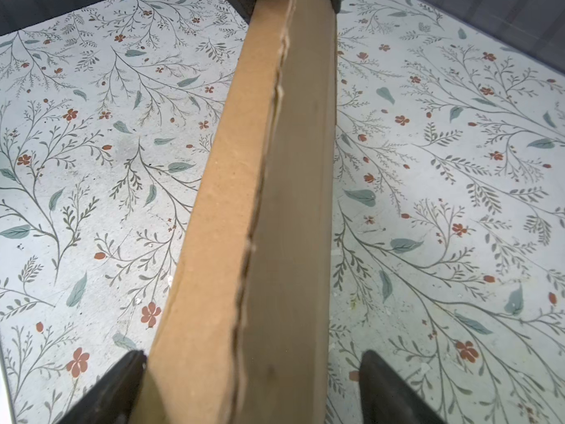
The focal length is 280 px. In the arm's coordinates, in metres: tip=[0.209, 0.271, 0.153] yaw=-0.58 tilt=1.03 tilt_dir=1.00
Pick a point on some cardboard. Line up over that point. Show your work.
Cardboard: pixel (232, 399)
Spot straight below the gripper: (248, 364)
Error right in the picture ≈ -0.005 m
Error up in the picture ≈ -0.009 m
Picture right, in the arm's axes = (cos(yaw), sin(yaw)) = (cos(-0.58), sin(-0.58)) = (0.836, -0.548)
Picture up, in the arm's axes = (-sin(yaw), cos(yaw)) = (0.548, 0.836)
Move = error right * picture right + error up * picture up = -0.005 * (0.836, -0.548) + (-0.009) * (0.548, 0.836) = (-0.009, -0.005) m
Goal = tip + move = (0.209, 0.271) + (-0.009, -0.005) = (0.200, 0.266) m
Distance to move = sqrt((-0.009)^2 + (-0.005)^2) = 0.010 m
Lined up to begin with (within 0.02 m)? 0.010 < 0.02, so yes
